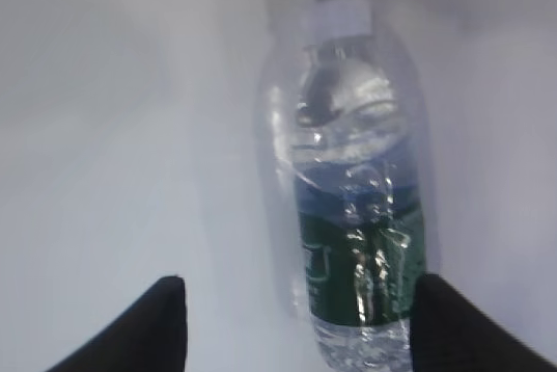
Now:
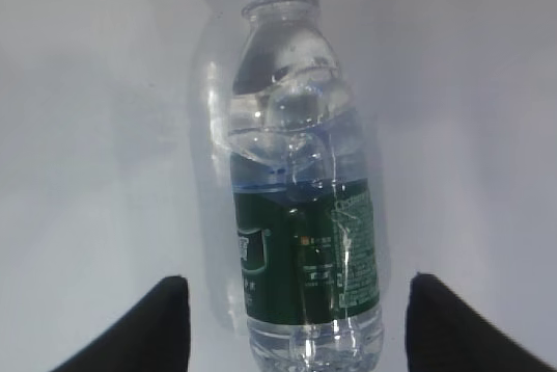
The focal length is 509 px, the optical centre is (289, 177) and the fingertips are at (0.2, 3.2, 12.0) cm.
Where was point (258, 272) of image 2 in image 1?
[321, 281]
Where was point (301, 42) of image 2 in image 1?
[357, 79]
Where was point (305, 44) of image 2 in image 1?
[361, 80]
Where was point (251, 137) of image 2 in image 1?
[313, 167]
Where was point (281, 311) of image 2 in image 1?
[341, 314]
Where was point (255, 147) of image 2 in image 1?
[316, 176]
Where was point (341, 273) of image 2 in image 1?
[395, 283]
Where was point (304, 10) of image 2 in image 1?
[361, 46]
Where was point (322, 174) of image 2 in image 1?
[377, 199]
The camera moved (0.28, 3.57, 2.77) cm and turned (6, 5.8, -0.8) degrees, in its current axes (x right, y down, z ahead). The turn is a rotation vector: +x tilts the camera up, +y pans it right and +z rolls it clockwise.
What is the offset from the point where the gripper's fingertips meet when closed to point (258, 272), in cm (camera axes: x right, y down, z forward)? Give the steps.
In image 1: (321, 281)
Lens distortion: small
Corrected for the turn = (321, 281) rotated by (-6, -5.8, 0.8) degrees = (268, 338)
Disparity in y = 338 - 272 = 66 px
Pixels from centre = 338 - 177 = 161 px
Depth = (focal length * move down - pixels from centre * move ahead) / disparity = (509 * 3.57 - 161 * 2.77) / 66 = (1817.13 - 445.97) / 66 = 1371.16 / 66 = 20.8 cm
Right of the camera = (x - centre x) * depth / focal length = (258 - 289) * 20.8 / 509 = -1.3 cm
Down from the camera = (y - centre y) * depth / focal length = (272 - 177) * 20.8 / 509 = 3.9 cm
From the fingertips = (right, down, depth) - fingertips = (-1.3, 3.9, 20.8) - (0.2, 3.2, 12.0) = (-1.5, 0.7, 8.8) cm
Would closing now pinch that exact spot? no
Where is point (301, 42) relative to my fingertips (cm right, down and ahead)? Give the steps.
In image 1: (357, 79)
Lens distortion: small
Corrected for the turn = (357, 79) rotated by (-6, -5.8, 0.8) degrees = (305, 135)
Disparity in y = 135 - 42 = 93 px
Pixels from centre = 135 - 177 = -42 px
Depth = (focal length * move down - pixels from centre * move ahead) / disparity = (509 * 3.57 - (-42) * 2.77) / 93 = (1817.13 - (-116.34)) / 93 = 1933.47 / 93 = 20.8 cm
Right of the camera = (x - centre x) * depth / focal length = (301 - 289) * 20.8 / 509 = 0.5 cm
Down from the camera = (y - centre y) * depth / focal length = (42 - 177) * 20.8 / 509 = -5.5 cm
From the fingertips = (right, down, depth) - fingertips = (0.5, -5.5, 20.8) - (0.2, 3.2, 12.0) = (0.3, -8.7, 8.8) cm
Would closing now pinch that exact spot? no
